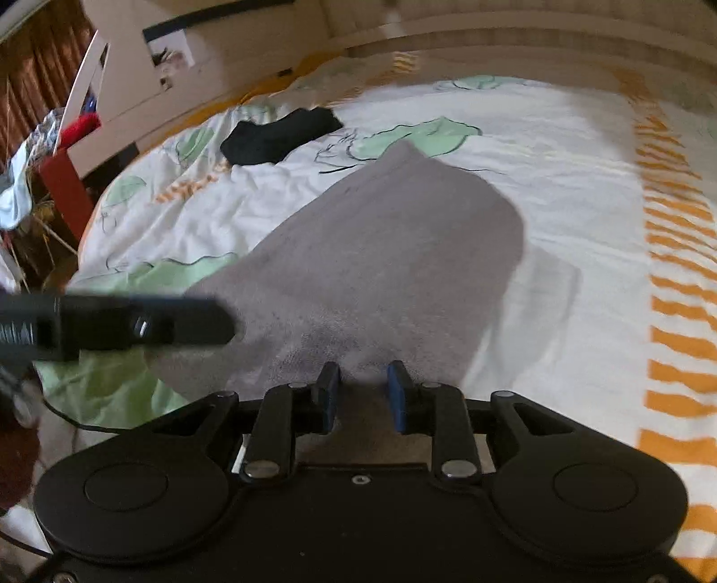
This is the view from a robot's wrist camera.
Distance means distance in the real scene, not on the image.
- distance between the spot at (x=287, y=89) and the spot at (x=513, y=307): 1207mm
- distance between the spot at (x=121, y=75) and the spot at (x=175, y=121): 293mm
- distance between the spot at (x=199, y=230) and the spot at (x=600, y=110): 788mm
- distant one of the spot at (x=221, y=565), the spot at (x=287, y=89): the spot at (x=287, y=89)
